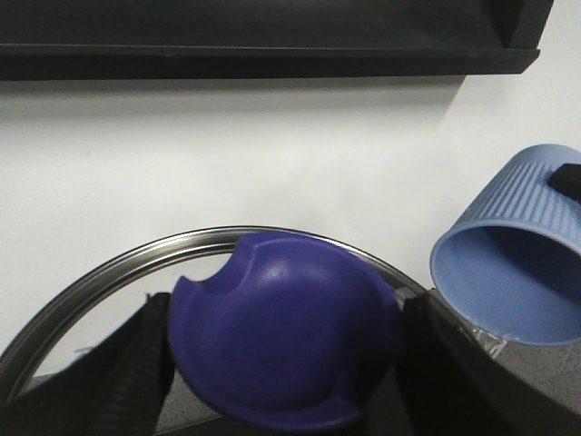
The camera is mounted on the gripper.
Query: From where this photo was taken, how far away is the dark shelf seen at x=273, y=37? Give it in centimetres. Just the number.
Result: 31.4
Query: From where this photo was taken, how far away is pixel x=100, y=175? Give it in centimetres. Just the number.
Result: 37.2
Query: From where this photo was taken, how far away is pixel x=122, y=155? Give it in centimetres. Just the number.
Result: 37.2
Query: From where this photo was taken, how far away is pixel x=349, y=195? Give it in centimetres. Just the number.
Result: 48.4
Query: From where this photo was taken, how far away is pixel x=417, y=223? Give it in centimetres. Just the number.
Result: 54.3
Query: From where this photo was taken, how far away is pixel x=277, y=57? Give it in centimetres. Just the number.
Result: 31.1
